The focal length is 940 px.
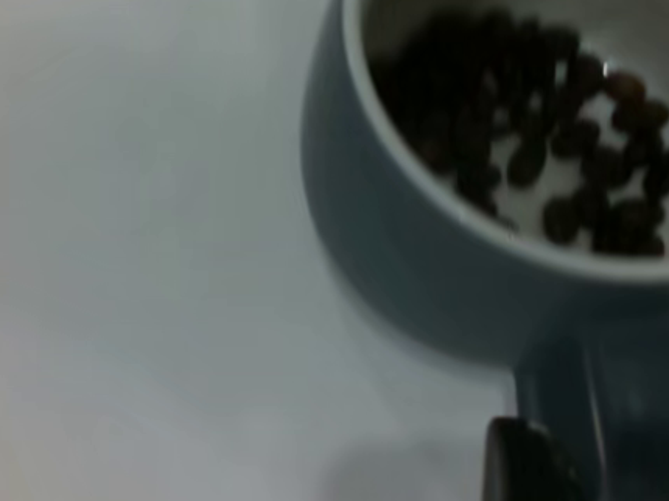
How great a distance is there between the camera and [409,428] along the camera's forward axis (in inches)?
8.22

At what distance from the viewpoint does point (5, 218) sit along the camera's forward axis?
217 mm

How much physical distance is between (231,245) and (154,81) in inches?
1.75

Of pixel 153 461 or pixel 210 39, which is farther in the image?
pixel 210 39

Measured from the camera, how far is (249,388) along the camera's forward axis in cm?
21.0

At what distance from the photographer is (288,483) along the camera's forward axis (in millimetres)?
206

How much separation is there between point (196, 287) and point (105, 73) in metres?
0.057

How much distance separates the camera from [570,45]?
0.682 feet

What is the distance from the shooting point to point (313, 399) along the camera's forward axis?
21.0 centimetres

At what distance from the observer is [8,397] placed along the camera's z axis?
20.9 centimetres

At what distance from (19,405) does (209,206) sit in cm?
6.1

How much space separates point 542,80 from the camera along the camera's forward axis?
204 mm

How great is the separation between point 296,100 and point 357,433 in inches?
3.09

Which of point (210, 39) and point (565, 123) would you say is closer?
point (565, 123)

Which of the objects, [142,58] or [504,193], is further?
[142,58]

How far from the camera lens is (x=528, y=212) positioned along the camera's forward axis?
0.201 m

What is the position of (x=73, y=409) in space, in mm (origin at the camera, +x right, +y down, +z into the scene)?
(-57, 35, 208)

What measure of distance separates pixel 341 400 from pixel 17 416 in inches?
2.80

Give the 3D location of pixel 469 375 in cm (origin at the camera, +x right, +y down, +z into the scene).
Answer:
(3.0, 2.8, 21.1)

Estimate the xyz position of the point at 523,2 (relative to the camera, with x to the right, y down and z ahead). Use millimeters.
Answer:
(42, -55, 210)
